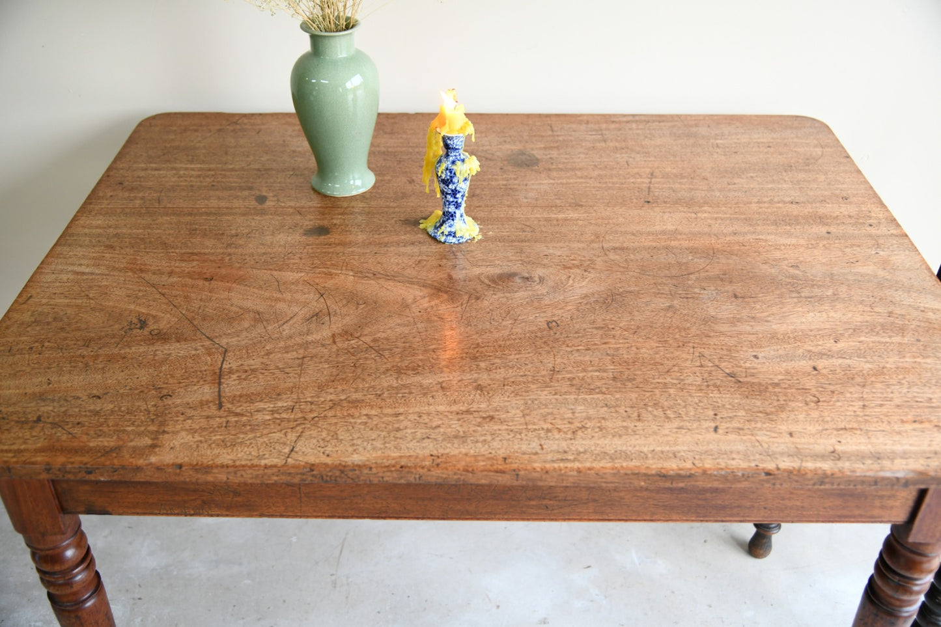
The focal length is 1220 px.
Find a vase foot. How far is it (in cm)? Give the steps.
Pixel: (342, 185)
Edge pixels: (310, 185), (374, 183)
Apparent span = sqrt((374 - 310)**2 + (185 - 183)**2) = 64 px
Actual span ~ 10.1 cm
Depth = focal length * actual span / apparent span = 1220 * 10.1 / 64 = 192.5 cm
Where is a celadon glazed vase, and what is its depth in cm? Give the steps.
Pixel: (336, 110)
Edge pixels: (330, 33), (346, 195)
Apparent span = sqrt((346 - 330)**2 + (195 - 33)**2) = 163 px
Actual span ~ 24.6 cm
Depth = focal length * actual span / apparent span = 1220 * 24.6 / 163 = 184.1 cm
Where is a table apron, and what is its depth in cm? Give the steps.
Pixel: (495, 500)
Edge pixels: (60, 500), (917, 500)
Apparent span = 917 - 60 = 857 px
Actual span ~ 108.3 cm
Depth = focal length * actual span / apparent span = 1220 * 108.3 / 857 = 154.2 cm
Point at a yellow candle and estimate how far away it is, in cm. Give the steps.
Pixel: (441, 127)
Edge pixels: (424, 189), (456, 93)
Apparent span = sqrt((456 - 424)**2 + (189 - 93)**2) = 101 px
Actual span ~ 14.6 cm
Depth = focal length * actual span / apparent span = 1220 * 14.6 / 101 = 176.4 cm
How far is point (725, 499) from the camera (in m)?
1.54
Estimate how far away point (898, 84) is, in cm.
222.3
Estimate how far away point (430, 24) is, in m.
2.15
